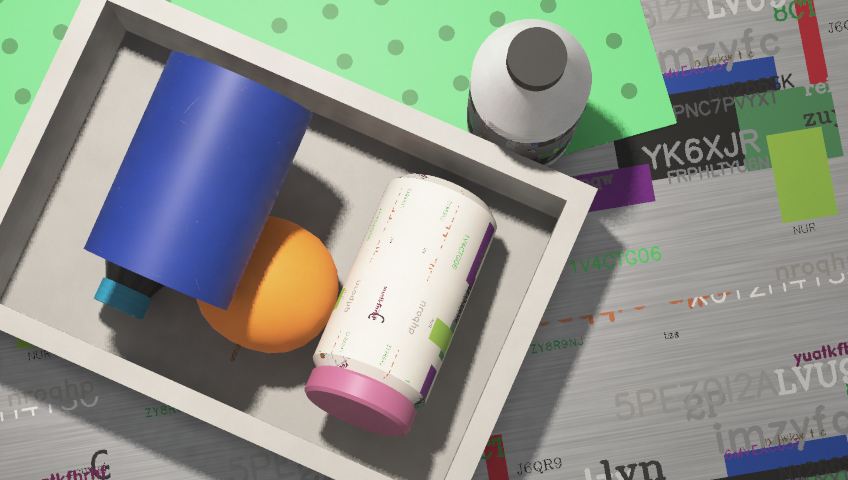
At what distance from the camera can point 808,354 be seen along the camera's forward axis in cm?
111.8

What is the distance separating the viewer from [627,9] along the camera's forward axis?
44.93 inches

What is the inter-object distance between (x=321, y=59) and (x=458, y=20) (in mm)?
84

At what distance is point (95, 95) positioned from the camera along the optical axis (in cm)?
113.0

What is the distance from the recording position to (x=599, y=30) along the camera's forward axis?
1.140m

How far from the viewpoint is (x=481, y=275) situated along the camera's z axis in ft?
3.669

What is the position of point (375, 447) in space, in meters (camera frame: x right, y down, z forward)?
(-0.028, 0.118, 1.106)

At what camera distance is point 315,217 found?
112.2 cm

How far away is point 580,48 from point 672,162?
0.144 metres

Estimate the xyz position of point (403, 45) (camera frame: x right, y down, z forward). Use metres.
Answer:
(-0.012, -0.114, 1.138)

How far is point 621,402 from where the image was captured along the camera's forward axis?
1.114 metres

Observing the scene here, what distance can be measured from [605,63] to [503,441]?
8.99 inches

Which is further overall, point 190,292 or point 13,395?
point 13,395

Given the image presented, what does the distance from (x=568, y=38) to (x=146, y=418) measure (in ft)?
1.078

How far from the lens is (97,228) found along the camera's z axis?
3.247 feet

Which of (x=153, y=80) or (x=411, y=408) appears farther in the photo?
(x=153, y=80)

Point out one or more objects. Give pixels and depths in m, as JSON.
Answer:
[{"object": "jar", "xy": [401, 304], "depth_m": 1.037}, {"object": "bottle", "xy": [529, 89], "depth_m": 0.974}]

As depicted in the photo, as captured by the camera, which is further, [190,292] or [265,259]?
[265,259]
